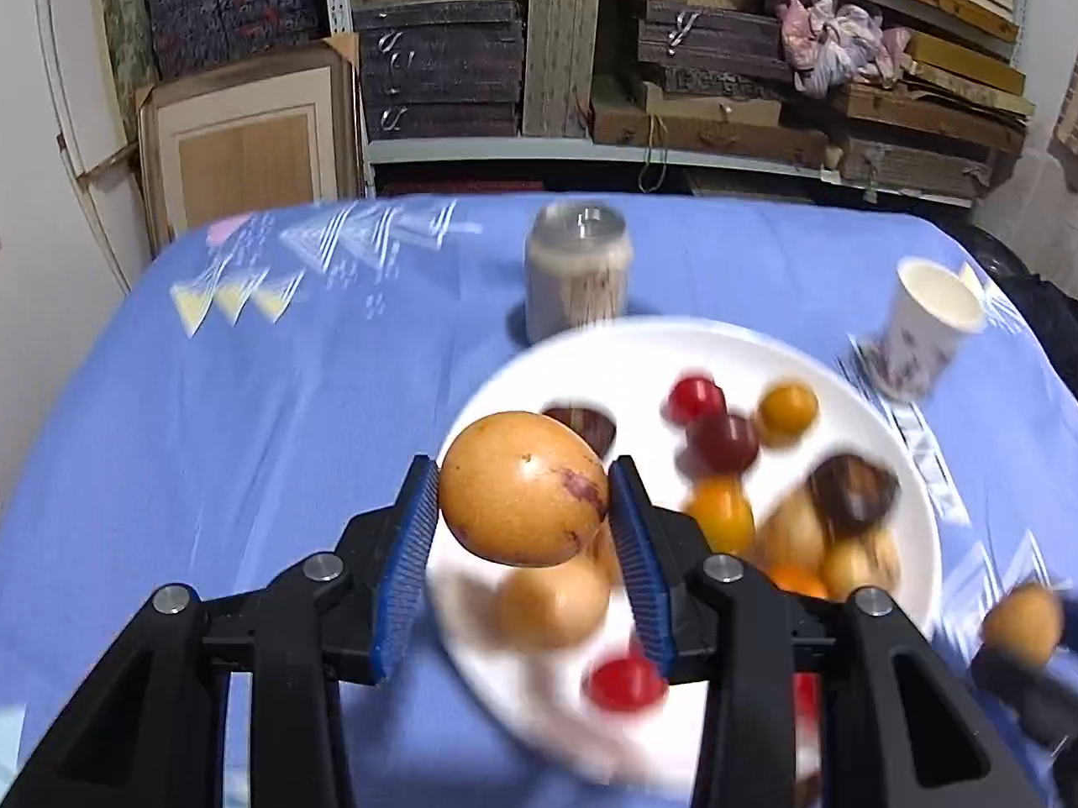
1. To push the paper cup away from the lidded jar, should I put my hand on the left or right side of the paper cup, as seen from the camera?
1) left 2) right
1
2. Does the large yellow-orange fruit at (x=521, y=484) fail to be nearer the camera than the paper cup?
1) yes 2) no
2
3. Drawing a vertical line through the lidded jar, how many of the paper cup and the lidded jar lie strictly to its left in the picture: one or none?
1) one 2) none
2
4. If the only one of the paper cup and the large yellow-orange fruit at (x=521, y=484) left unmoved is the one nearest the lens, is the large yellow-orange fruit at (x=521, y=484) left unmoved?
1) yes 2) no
1
